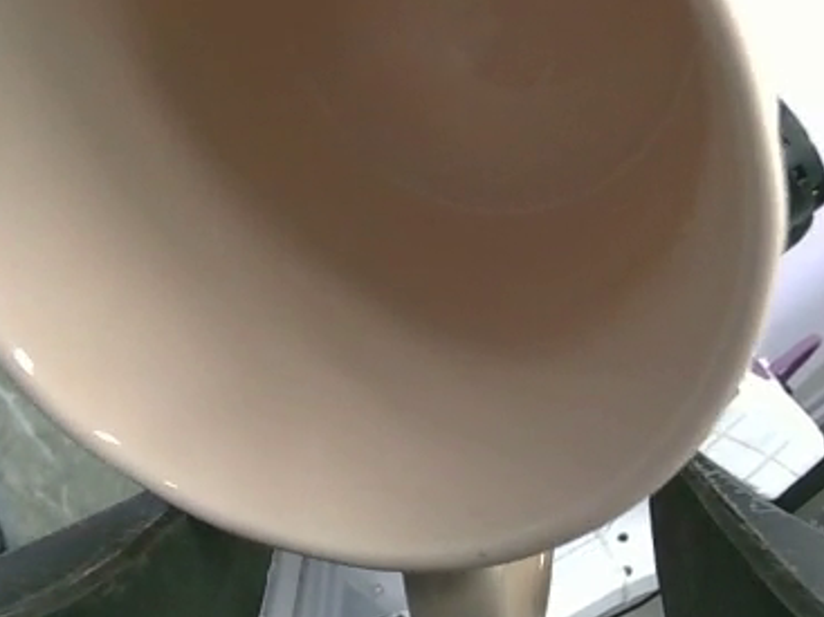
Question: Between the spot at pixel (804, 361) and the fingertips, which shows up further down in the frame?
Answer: the fingertips

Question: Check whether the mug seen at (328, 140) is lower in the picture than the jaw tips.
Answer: no

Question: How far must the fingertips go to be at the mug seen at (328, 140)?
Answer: 2.2 inches

